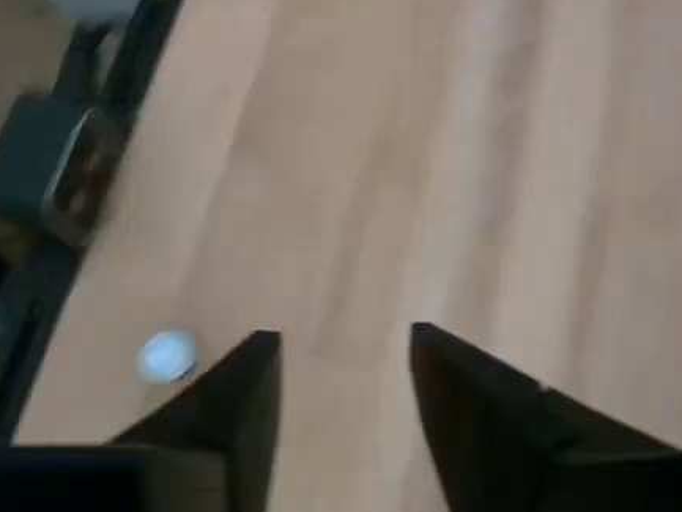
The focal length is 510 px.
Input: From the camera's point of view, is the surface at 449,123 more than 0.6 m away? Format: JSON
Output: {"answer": false}
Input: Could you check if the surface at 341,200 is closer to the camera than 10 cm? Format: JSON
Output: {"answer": false}
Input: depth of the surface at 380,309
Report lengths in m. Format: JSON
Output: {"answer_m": 0.231}
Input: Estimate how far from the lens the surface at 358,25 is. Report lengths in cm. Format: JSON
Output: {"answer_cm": 25.9}
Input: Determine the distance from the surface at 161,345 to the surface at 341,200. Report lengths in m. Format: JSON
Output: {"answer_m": 0.108}
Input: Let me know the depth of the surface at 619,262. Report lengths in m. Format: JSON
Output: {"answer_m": 0.261}
